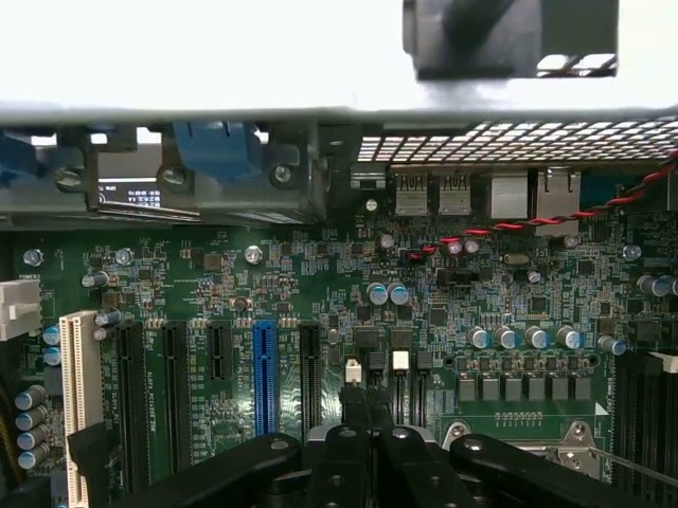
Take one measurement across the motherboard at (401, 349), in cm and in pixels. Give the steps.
Physical size ~ 29.6 cm
Edges: (23, 364), (661, 340)
Size in pixels = sqrt((661 - 23)**2 + (364 - 340)**2) = 638 px
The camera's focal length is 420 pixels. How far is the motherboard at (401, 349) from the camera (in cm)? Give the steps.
Distance from the camera = focal length * physical size / size in pixels = 420 * 29.6 / 638 = 19.5 cm
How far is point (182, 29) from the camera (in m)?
0.04
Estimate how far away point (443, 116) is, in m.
0.04
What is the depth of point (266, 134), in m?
0.08
